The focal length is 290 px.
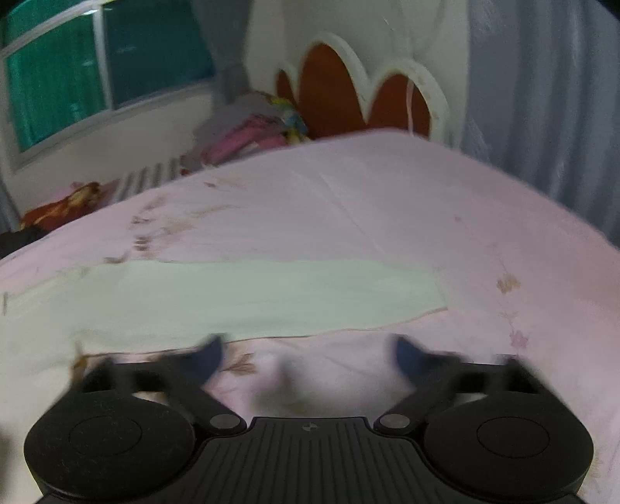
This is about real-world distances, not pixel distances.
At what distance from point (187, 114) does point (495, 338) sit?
6.498ft

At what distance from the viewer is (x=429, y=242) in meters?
0.32

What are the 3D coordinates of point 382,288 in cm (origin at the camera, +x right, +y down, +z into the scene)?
(7.0, 1.9, 26.9)

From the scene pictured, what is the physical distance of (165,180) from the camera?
133.7cm

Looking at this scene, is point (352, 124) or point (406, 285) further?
point (352, 124)

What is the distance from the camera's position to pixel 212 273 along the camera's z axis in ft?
1.00

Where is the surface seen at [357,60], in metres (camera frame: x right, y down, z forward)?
(0.184, -0.792, 0.881)

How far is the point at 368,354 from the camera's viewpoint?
8.48 inches

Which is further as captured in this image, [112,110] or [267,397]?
[112,110]

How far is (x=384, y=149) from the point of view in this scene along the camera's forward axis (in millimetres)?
555

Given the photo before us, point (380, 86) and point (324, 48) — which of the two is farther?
point (324, 48)

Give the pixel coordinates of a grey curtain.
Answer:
(543, 97)

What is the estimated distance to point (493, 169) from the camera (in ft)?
1.53

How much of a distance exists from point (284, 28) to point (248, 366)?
2058mm

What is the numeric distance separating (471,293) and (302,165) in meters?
0.39

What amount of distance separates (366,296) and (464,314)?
9.4 cm

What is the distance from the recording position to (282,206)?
407 millimetres

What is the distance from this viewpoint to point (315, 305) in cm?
26.0
